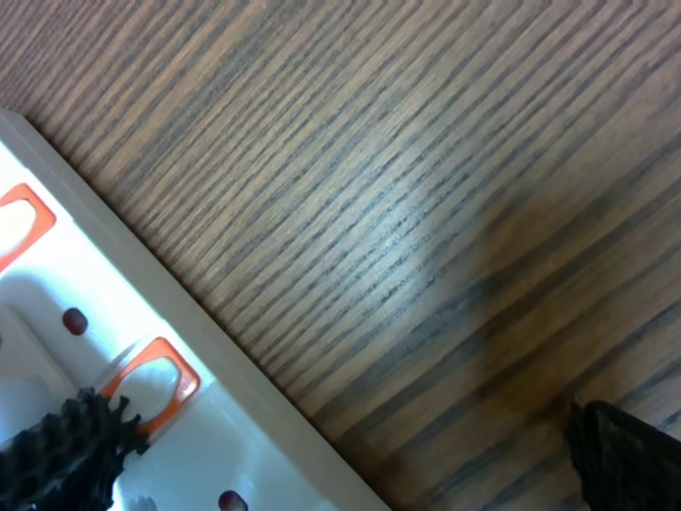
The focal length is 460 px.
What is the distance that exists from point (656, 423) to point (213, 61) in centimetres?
13.8

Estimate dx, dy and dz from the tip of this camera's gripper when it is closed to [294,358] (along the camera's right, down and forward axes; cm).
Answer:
(-1.5, -0.8, 2.5)

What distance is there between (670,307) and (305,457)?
8.6 cm

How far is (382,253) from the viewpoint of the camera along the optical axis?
0.369 feet

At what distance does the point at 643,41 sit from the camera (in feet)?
0.312

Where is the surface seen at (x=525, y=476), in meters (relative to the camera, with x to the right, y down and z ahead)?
(0.042, 0.051, 0.104)

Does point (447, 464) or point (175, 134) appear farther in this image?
point (175, 134)

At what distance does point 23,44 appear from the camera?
0.144 meters

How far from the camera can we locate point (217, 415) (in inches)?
4.09

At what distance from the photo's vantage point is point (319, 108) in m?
0.116

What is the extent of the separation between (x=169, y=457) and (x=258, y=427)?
2.1 centimetres

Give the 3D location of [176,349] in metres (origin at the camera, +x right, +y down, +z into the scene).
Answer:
(-0.038, 0.022, 0.108)

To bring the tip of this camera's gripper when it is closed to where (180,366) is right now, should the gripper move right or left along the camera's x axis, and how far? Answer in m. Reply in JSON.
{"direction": "left", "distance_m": 0.040}

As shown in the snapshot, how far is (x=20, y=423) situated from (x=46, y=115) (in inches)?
3.81

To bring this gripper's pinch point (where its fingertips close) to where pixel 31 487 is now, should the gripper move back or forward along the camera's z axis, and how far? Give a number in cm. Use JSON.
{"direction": "back", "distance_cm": 2.6}

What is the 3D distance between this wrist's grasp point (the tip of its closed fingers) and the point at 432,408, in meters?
0.024

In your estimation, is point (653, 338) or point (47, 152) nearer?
point (653, 338)

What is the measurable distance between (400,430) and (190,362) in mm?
53

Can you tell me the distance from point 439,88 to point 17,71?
0.130 m

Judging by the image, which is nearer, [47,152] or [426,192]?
[426,192]

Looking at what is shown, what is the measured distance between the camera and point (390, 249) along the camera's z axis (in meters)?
0.112

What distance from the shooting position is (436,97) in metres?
0.108

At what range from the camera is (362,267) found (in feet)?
0.374

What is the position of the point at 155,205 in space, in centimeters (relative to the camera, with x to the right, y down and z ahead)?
(-5.2, -1.4, 13.1)

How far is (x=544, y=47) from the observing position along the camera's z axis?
101 millimetres
